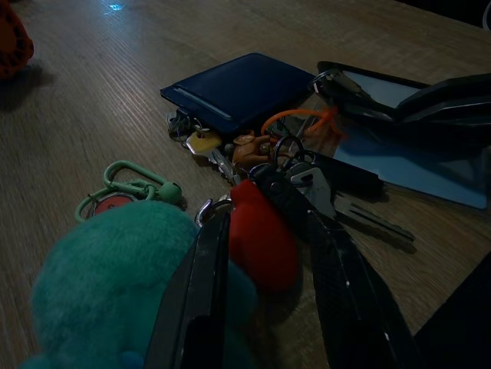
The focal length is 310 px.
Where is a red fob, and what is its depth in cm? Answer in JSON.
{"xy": [261, 239], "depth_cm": 13.5}
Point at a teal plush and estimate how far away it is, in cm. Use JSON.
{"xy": [115, 284], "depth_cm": 9.8}
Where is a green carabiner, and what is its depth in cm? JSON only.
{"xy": [126, 181], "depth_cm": 19.4}
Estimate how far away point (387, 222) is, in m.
0.161
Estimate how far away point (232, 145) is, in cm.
20.1
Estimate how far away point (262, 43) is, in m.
0.315
